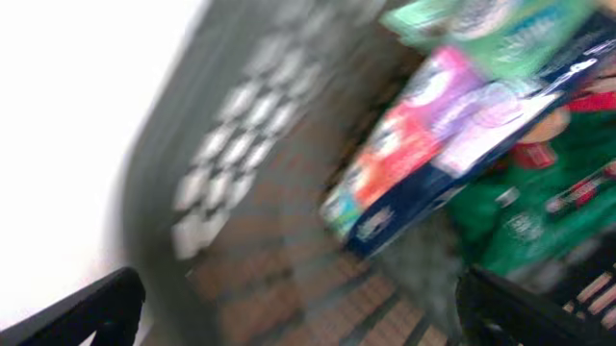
Question: Am I, at my fingertips, closer than 10 centimetres to the green packet at (539, 211)?
A) No
B) Yes
Answer: A

